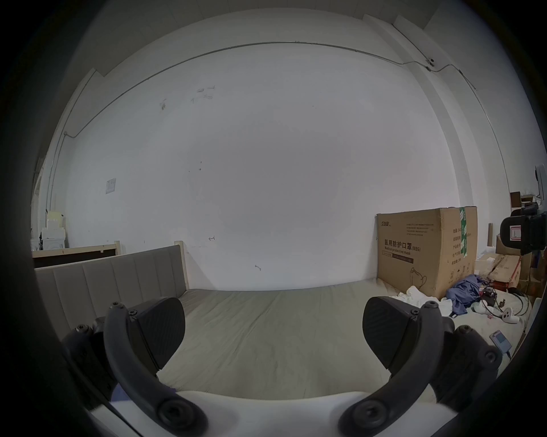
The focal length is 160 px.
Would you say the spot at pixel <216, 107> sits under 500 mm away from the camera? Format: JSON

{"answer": false}

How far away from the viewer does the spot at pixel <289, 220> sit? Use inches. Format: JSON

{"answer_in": 44.4}

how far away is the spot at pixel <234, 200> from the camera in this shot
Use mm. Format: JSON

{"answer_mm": 1149}

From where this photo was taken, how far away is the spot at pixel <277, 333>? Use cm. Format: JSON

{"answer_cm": 58.3}

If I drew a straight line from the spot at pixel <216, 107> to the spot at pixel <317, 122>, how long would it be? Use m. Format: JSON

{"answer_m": 0.903}

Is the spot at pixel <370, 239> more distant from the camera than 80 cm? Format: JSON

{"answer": true}

